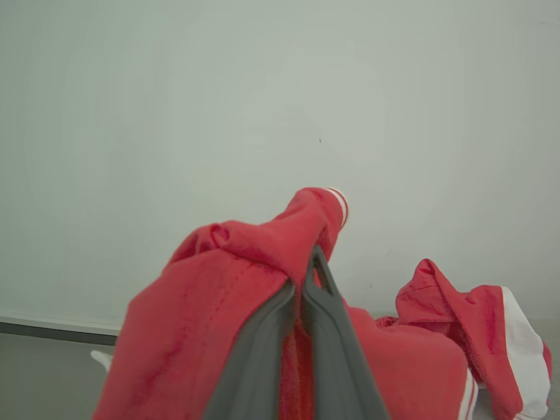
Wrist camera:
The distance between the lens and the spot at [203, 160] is sixty-four centimetres.
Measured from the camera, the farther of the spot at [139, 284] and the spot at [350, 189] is the spot at [139, 284].
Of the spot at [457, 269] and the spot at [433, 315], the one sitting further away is the spot at [457, 269].
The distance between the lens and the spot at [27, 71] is sixty-three centimetres.
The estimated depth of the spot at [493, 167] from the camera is fifty-six centimetres.
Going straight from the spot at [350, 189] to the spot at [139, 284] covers fifty-eight centimetres.
